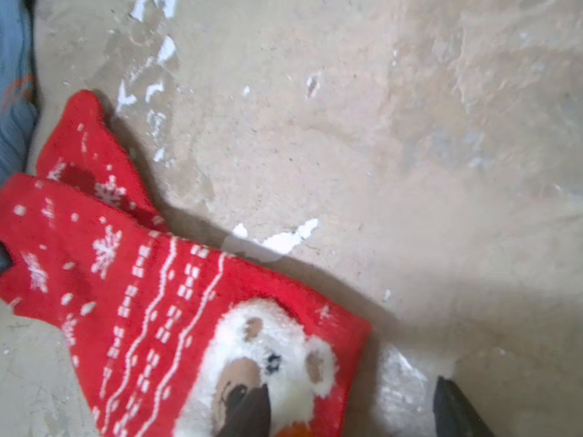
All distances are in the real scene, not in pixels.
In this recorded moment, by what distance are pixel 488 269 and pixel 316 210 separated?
0.064 metres

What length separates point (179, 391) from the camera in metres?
0.134

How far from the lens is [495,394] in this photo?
3.25 inches

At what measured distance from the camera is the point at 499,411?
82 millimetres

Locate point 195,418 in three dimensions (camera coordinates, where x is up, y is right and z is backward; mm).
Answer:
(-66, -32, -123)

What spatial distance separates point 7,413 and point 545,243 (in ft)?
1.092

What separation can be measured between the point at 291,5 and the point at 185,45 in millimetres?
72

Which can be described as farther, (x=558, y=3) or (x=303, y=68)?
(x=303, y=68)

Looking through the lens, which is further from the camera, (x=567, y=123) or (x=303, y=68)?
(x=303, y=68)

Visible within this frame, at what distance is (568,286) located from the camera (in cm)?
7.5

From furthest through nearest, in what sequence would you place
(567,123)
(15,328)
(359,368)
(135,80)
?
(15,328), (135,80), (359,368), (567,123)

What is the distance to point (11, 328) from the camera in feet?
0.892

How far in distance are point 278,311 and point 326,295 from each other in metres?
0.018

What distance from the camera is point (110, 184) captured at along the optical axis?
8.01 inches

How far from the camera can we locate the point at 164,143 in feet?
0.631

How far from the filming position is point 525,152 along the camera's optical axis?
0.279ft

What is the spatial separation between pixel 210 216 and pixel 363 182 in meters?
0.079

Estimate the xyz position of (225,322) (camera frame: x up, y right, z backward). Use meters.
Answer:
(-0.035, -0.022, -0.124)

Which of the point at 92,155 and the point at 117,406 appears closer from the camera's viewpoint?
the point at 117,406

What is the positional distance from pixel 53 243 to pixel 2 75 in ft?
0.713

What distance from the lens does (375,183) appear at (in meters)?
0.113

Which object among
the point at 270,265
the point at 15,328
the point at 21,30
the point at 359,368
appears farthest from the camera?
the point at 21,30

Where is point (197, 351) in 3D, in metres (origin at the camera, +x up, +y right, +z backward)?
(-0.047, -0.033, -0.132)
